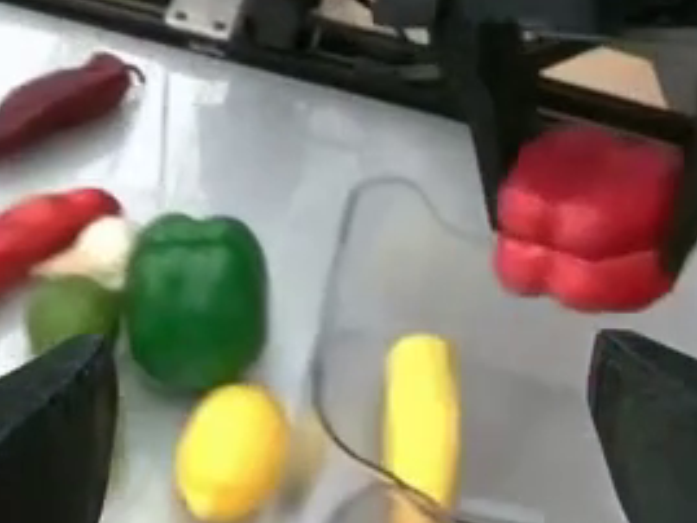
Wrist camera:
(1) Does the red pepper at column 589, row 216 appear closer to the camera than pixel column 198, row 182 in this picture? (Y/N)
Solution: Y
(2) please estimate depth for pixel column 84, row 513
Solution: 3.7 inches
(3) Where along the depth axis is pixel column 250, row 1, counting from the camera?
Solution: 24.8 inches
